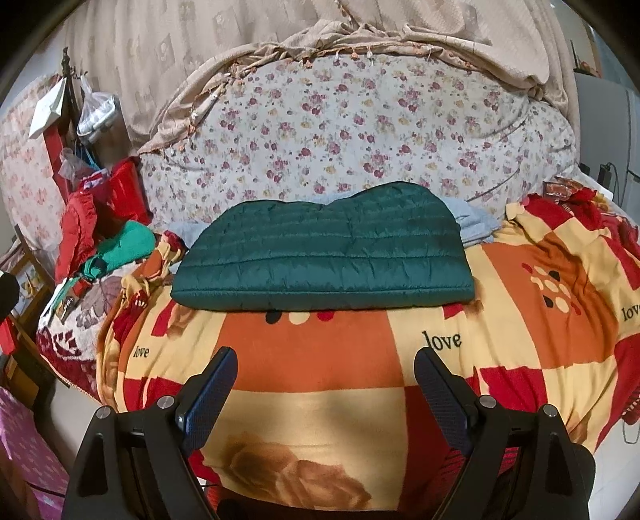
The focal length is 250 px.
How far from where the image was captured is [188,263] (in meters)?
0.37

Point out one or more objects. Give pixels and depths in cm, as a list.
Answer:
- dark green quilted jacket [323, 263]: 30.5 cm

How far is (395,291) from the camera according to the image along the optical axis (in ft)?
0.95

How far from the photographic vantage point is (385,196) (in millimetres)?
424

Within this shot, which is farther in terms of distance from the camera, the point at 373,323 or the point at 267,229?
the point at 267,229

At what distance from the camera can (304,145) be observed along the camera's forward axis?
0.56 meters

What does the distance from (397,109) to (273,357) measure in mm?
624

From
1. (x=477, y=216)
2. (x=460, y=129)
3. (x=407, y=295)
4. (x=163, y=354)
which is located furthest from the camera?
(x=460, y=129)

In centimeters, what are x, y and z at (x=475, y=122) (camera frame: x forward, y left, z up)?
(46.3, -41.6, 43.8)

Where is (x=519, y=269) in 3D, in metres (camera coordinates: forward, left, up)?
(0.343, -0.360, 0.026)

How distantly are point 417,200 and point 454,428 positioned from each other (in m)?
0.40

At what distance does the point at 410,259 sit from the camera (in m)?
0.29

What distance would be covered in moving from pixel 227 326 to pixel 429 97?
0.70 m

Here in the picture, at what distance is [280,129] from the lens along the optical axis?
551 mm

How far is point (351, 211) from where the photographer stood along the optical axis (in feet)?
1.34

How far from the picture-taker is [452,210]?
463 mm

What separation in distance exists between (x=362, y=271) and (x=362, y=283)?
0.050 ft

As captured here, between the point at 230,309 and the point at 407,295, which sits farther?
the point at 230,309
